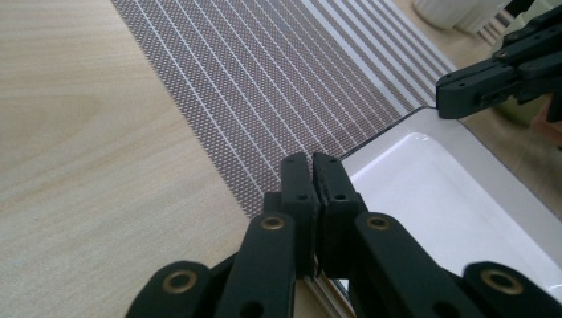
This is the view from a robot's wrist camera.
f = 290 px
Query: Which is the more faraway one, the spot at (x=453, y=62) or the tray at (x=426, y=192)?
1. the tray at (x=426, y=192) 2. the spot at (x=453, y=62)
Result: 2.
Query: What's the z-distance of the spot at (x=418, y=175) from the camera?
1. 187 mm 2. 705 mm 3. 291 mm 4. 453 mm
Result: 1.
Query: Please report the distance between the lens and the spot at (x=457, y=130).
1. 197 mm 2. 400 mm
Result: 1.
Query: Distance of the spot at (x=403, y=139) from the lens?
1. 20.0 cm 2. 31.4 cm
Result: 1.
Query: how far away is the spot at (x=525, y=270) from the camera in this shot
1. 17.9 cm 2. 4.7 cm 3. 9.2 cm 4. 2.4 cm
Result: 1.
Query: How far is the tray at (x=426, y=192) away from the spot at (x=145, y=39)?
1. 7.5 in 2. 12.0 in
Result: 1.
